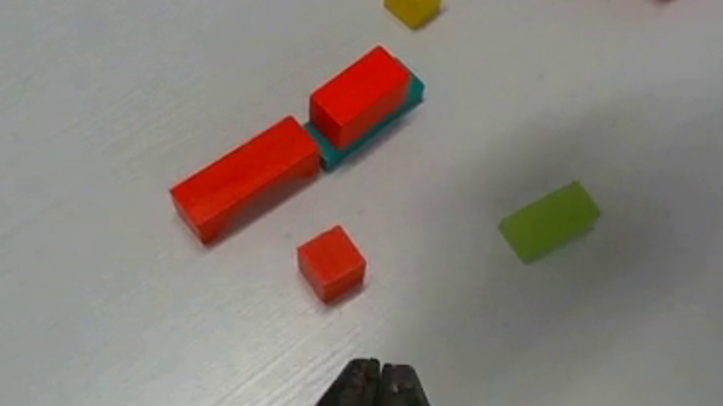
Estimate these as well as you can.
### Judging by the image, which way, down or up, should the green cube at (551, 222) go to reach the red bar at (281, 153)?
up

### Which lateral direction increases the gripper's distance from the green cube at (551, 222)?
left

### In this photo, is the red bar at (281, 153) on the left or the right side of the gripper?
left

